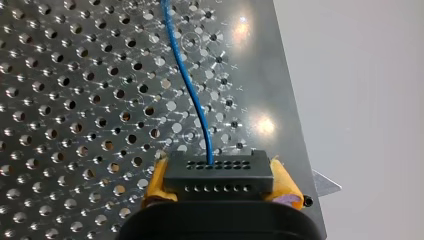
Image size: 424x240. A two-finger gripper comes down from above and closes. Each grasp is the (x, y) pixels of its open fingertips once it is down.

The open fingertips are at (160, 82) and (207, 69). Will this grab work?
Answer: Yes

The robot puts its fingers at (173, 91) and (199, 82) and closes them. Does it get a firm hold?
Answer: Yes

